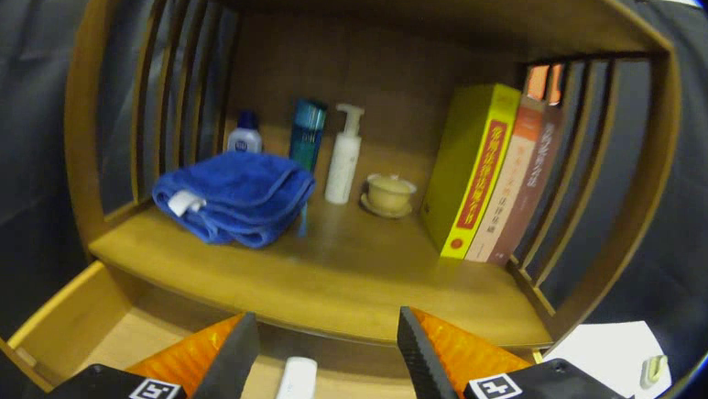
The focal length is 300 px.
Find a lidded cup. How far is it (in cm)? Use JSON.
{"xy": [390, 193], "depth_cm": 49.8}
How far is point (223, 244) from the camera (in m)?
0.355
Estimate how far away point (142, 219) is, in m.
0.363
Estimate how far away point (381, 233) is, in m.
0.463
